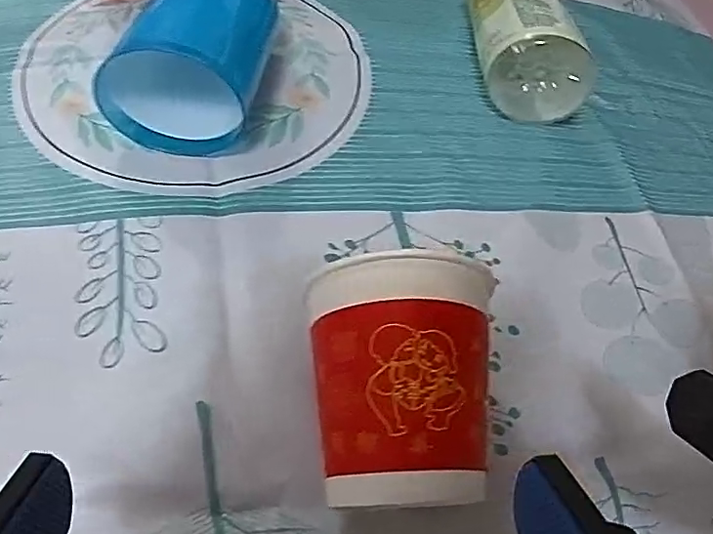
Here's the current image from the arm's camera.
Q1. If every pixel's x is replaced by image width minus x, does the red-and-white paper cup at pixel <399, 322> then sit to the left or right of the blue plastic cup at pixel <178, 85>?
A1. left

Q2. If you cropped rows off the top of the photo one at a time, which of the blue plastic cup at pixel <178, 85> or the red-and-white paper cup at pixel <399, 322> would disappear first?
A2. the blue plastic cup

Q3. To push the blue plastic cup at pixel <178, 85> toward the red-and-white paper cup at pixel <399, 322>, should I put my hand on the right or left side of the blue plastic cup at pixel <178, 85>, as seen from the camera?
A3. left

